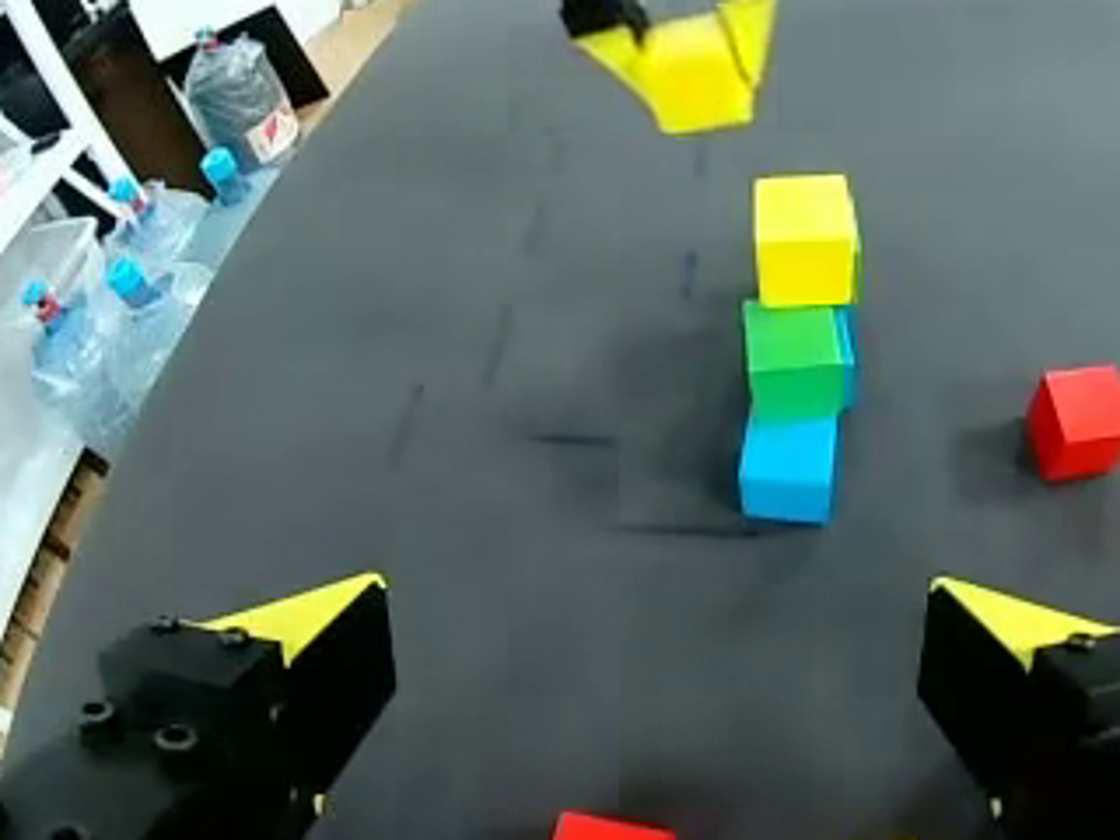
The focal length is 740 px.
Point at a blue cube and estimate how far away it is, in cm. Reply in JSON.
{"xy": [785, 477], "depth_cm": 23.2}
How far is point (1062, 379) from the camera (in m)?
0.235
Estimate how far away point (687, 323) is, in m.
0.320
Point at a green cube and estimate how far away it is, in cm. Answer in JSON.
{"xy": [796, 348], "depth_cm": 22.7}
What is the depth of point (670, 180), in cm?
38.9
